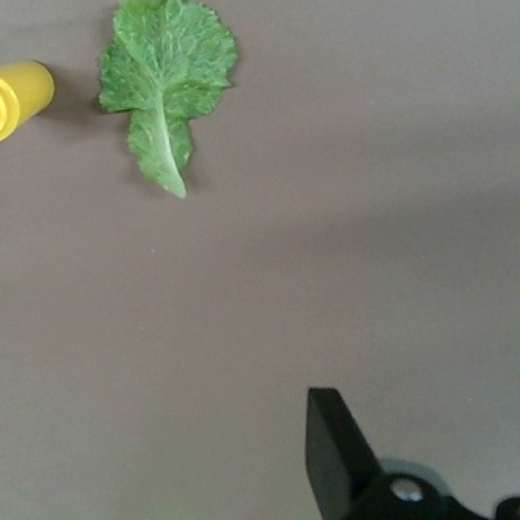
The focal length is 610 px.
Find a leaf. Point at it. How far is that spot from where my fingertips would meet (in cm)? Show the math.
Where the fingertips would meet: pixel (134, 401), depth ~ 16.4 cm
Leaf: pixel (168, 60), depth ~ 52.1 cm
Forward = object depth - fingertip depth = 52.1 - 16.4 = 35.7 cm
Right of the fingertips ~ 0.5 cm
Down from the fingertips ~ -16.4 cm
Straight-line distance = sqrt(forward**2 + right**2 + down**2) = sqrt(35.7**2 + 0.5**2 + (-16.4)**2) = 39.3 cm
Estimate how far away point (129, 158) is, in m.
0.56
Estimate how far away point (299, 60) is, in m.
0.54
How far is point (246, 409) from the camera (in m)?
0.62
